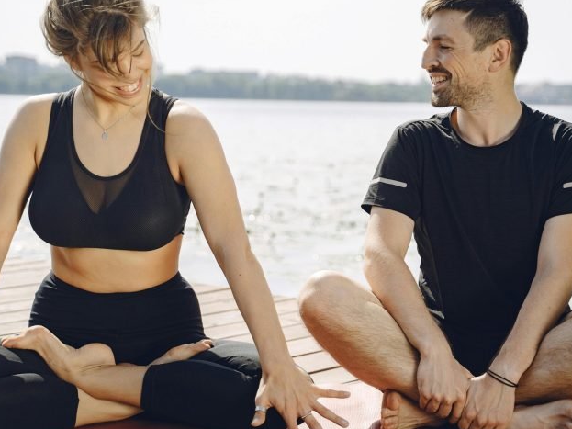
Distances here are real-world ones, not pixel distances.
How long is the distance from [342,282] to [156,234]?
18.4 inches

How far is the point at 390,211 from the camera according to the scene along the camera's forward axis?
2.42 metres

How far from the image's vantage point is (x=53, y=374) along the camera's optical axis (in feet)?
7.58

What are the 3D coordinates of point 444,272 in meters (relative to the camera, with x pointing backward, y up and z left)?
(-2.44, -0.15, -0.41)

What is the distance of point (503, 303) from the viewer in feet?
7.97

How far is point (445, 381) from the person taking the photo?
2234 millimetres

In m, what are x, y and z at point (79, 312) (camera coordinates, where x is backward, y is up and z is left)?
(-2.38, -0.24, 0.51)

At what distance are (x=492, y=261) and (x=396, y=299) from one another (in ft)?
0.90

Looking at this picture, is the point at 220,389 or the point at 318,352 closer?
the point at 220,389

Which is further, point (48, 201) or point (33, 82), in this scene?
point (33, 82)

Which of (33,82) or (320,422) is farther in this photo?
(33,82)

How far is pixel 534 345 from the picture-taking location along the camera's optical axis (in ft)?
7.45

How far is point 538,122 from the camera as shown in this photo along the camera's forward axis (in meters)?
2.47

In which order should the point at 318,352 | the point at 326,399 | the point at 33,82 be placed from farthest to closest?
the point at 33,82 → the point at 318,352 → the point at 326,399

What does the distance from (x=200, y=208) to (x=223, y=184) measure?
8 centimetres

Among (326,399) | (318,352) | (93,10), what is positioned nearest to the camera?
(93,10)

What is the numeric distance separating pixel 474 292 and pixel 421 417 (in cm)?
34

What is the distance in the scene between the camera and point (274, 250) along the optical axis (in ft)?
22.2

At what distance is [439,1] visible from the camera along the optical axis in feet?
8.18

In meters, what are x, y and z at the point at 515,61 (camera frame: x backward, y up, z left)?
(-2.53, 0.41, -0.61)

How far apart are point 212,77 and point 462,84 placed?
2684cm

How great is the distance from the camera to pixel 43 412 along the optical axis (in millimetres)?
2262

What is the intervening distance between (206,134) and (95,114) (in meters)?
0.31
